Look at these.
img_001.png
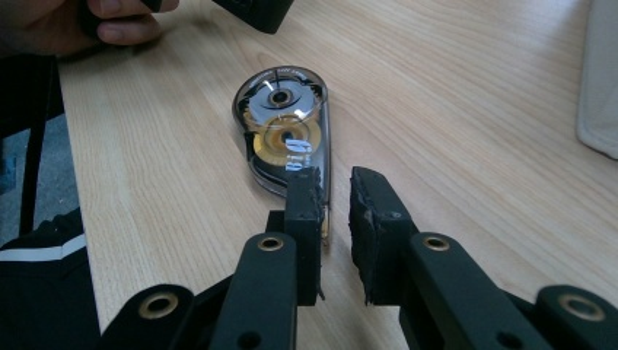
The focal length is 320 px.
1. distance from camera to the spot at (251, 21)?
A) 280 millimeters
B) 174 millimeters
B
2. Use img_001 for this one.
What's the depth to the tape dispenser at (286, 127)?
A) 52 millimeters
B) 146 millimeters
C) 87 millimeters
B
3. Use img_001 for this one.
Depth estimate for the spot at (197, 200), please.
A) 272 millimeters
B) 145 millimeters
B
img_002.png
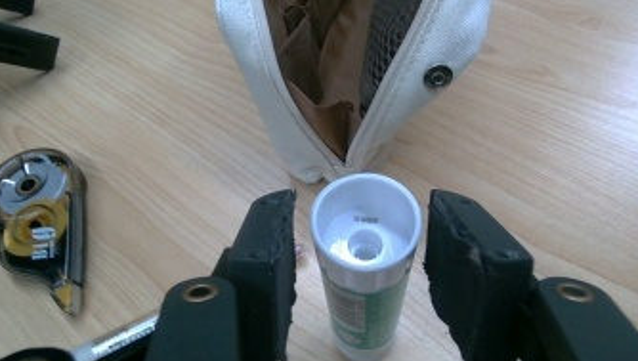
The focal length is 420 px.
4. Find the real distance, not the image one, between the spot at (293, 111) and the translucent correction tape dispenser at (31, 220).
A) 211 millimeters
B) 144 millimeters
B
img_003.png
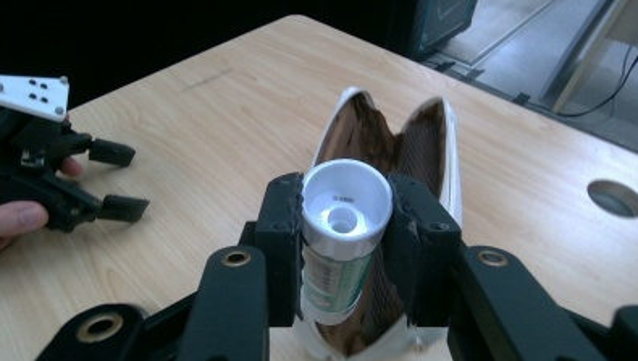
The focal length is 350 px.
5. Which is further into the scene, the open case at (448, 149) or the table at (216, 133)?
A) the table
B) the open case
A
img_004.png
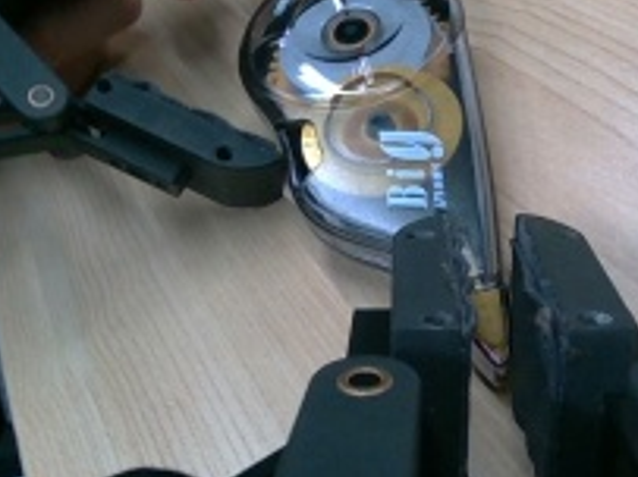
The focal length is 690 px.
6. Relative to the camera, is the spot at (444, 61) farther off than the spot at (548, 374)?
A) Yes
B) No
A
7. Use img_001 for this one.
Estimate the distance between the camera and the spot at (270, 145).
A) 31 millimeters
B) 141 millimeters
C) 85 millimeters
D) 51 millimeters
B
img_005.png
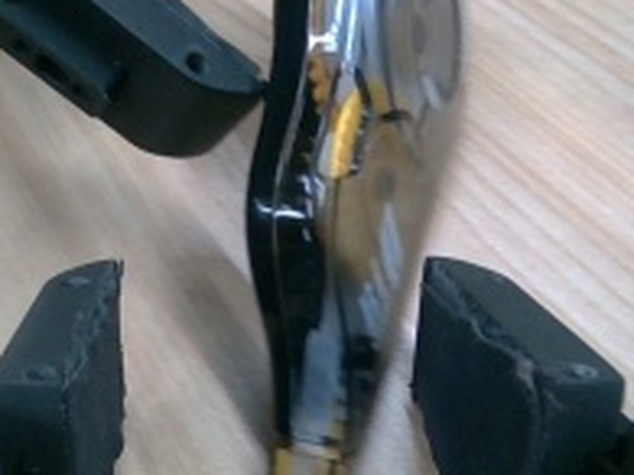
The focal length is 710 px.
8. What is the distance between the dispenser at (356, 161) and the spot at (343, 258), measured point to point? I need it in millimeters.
12 millimeters
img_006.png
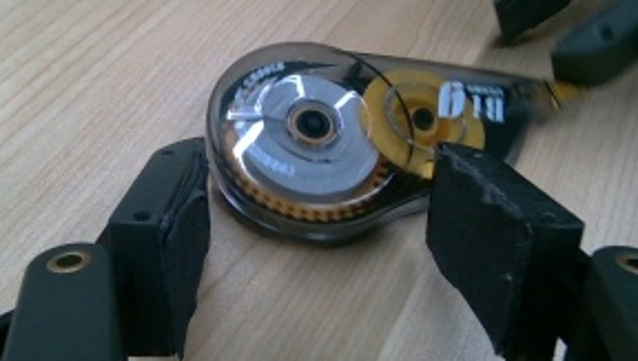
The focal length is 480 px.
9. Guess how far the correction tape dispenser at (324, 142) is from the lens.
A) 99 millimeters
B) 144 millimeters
A
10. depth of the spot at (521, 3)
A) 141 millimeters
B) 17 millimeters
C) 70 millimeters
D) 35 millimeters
A
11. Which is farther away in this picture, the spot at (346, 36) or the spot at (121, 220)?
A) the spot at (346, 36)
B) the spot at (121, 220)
A
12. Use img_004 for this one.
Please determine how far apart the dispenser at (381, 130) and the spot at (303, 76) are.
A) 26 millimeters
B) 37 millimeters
A
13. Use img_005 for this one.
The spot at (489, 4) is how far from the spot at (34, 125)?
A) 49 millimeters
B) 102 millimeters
B
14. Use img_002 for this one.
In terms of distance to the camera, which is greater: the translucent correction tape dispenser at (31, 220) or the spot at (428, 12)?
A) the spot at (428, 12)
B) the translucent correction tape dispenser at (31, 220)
B
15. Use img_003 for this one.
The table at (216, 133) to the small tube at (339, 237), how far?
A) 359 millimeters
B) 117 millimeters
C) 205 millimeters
A
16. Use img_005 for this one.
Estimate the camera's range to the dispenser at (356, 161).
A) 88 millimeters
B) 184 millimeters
A
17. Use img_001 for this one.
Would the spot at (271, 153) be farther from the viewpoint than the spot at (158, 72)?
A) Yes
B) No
B
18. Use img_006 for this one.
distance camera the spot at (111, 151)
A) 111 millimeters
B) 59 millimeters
A
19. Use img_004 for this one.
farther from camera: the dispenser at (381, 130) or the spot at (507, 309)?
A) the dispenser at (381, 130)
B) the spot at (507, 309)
A
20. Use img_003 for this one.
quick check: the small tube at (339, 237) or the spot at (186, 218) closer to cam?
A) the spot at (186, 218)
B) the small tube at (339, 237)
B
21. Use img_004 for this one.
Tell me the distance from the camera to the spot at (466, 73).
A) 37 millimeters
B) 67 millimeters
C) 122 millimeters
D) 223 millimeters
C
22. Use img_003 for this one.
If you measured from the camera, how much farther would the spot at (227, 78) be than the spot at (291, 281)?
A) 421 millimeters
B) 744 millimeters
A
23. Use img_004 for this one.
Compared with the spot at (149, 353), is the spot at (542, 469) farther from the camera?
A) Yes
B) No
B
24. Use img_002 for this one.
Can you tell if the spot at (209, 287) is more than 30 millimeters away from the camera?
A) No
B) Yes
B
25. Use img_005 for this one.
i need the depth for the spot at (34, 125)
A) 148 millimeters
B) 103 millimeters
A
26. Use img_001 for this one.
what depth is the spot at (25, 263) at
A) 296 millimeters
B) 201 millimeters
B
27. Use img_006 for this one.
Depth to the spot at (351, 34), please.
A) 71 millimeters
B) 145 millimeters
B
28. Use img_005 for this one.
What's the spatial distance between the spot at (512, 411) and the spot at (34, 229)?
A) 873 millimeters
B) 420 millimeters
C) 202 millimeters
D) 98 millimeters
D
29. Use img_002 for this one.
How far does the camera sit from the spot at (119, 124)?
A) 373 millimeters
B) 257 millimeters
B
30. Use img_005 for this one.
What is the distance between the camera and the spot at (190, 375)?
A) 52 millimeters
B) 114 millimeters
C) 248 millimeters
B
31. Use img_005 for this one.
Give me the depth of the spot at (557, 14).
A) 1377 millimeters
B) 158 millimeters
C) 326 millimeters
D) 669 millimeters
B
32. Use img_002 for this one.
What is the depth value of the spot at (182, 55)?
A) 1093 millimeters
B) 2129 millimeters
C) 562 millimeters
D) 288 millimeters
D
